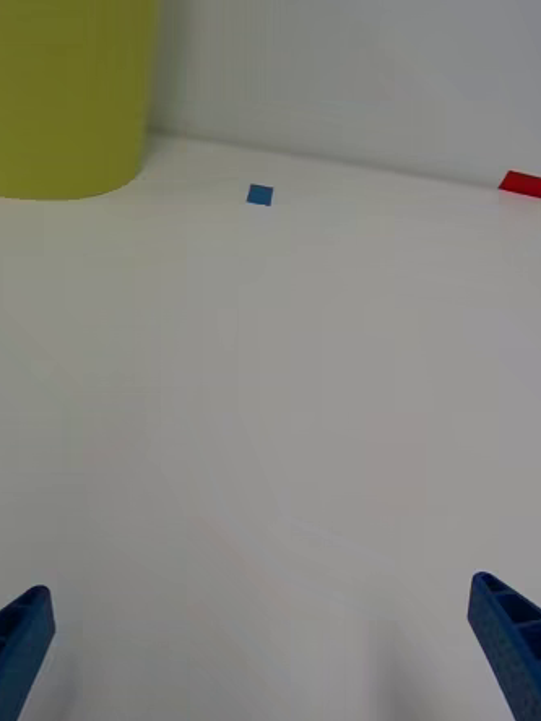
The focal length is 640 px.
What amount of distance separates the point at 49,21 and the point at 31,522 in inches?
11.70

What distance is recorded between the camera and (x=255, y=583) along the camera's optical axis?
223 mm

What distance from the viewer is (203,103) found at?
1.899 ft

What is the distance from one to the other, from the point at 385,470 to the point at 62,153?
305mm

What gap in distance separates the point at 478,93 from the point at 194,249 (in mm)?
316

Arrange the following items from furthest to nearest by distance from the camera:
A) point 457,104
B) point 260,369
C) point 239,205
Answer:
1. point 457,104
2. point 239,205
3. point 260,369

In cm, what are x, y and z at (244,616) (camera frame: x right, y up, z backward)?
(-0.9, -8.8, -21.2)

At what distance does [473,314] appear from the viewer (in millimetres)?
414

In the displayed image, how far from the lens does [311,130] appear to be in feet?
1.95

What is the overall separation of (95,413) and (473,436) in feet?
0.59

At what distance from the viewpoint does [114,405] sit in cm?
28.9

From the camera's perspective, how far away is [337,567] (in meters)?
0.23

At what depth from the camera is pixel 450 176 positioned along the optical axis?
24.27 inches

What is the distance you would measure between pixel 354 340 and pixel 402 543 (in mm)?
143

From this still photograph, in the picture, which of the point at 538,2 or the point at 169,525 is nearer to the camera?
the point at 169,525

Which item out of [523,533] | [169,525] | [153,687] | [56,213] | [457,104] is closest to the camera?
[153,687]

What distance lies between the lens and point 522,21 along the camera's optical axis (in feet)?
1.77

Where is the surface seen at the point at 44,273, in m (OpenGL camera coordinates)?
(-0.130, 0.050, -0.371)

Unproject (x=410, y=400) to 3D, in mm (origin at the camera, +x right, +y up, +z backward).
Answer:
(71, -21, -327)

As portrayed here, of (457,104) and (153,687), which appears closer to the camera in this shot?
(153,687)

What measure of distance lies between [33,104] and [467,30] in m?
0.35

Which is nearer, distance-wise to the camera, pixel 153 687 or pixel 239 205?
pixel 153 687

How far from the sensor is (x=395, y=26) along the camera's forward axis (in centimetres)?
54.3
